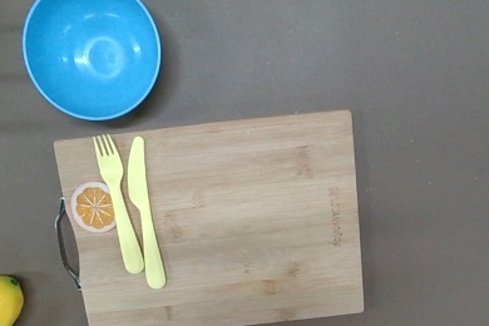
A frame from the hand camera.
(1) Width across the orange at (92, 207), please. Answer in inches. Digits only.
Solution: 1.9
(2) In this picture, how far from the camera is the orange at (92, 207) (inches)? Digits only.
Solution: 21.3
